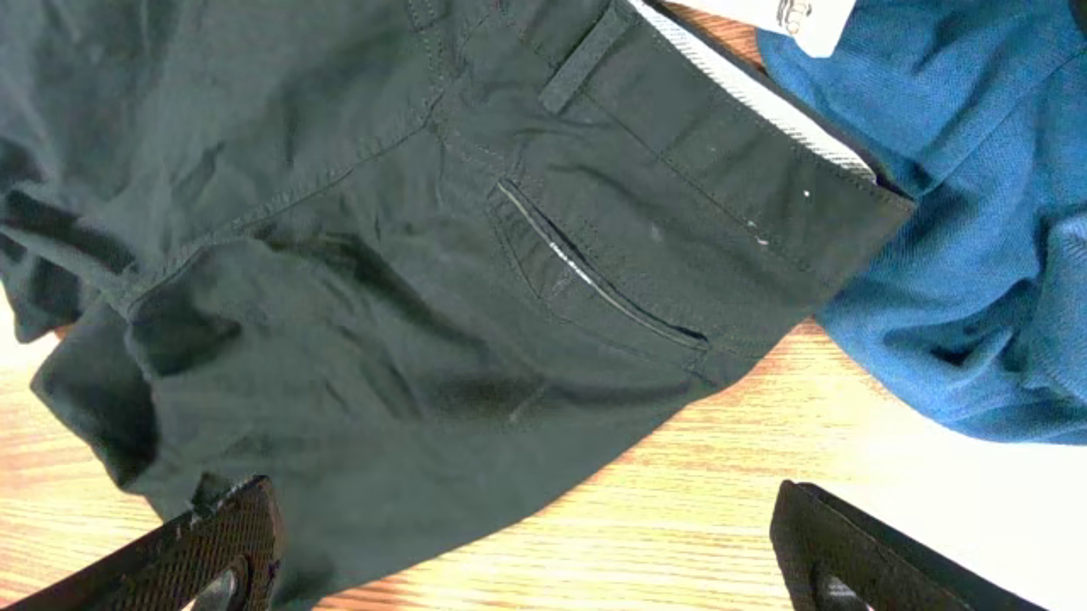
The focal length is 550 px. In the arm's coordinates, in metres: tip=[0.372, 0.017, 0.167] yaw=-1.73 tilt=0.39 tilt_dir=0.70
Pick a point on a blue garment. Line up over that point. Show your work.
Blue garment: pixel (948, 85)
Spot straight below the gripper: (645, 327)
Offset right in the image ≈ 0.100 m
Offset up in the image ≈ 0.093 m
Image right, in the arm's axes = (cos(yaw), sin(yaw)) = (cos(-1.73), sin(-1.73)) = (-0.159, -0.987)
Image up, in the arm's axes = (-sin(yaw), cos(yaw)) = (0.987, -0.159)
Move = offset right · image right + offset up · image up = 0.100 · (-0.159, -0.987) + 0.093 · (0.987, -0.159) = (0.076, -0.113) m
Target = tip + move = (0.372, 0.017) + (0.076, -0.113) = (0.448, -0.096) m
Distance to move = √(0.076² + (-0.113)²) = 0.136 m
Lined up to begin with (within 0.02 m)? 0.136 ≥ 0.02, so no
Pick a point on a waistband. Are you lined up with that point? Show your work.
Waistband: pixel (685, 94)
Spot straight below the gripper: (645, 327)
Offset right in the image ≈ 0.011 m
Offset up in the image ≈ 0.096 m
Image right, in the arm's axes = (cos(yaw), sin(yaw)) = (cos(-1.73), sin(-1.73)) = (-0.159, -0.987)
Image up, in the arm's axes = (-sin(yaw), cos(yaw)) = (0.987, -0.159)
Move = offset right · image right + offset up · image up = 0.011 · (-0.159, -0.987) + 0.096 · (0.987, -0.159) = (0.093, -0.026) m
Target = tip + move = (0.372, 0.017) + (0.093, -0.026) = (0.465, -0.009) m
Distance to move = √(0.093² + (-0.026)²) = 0.097 m
Lined up (within 0.02 m)? 0.097 ≥ 0.02, so no
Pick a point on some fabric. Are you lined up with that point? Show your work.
Fabric: pixel (405, 280)
Spot straight below the gripper: (645, 327)
Offset right in the image ≈ -0.133 m
Offset up in the image ≈ 0.011 m
Image right, in the arm's axes = (cos(yaw), sin(yaw)) = (cos(-1.73), sin(-1.73)) = (-0.159, -0.987)
Image up, in the arm's axes = (-sin(yaw), cos(yaw)) = (0.987, -0.159)
Move = offset right · image right + offset up · image up = -0.133 · (-0.159, -0.987) + 0.011 · (0.987, -0.159) = (0.032, 0.130) m
Target = tip + move = (0.372, 0.017) + (0.032, 0.130) = (0.404, 0.147) m
Distance to move = √(0.032² + 0.130²) = 0.134 m
Lined up (within 0.02 m)? 0.134 ≥ 0.02, so no
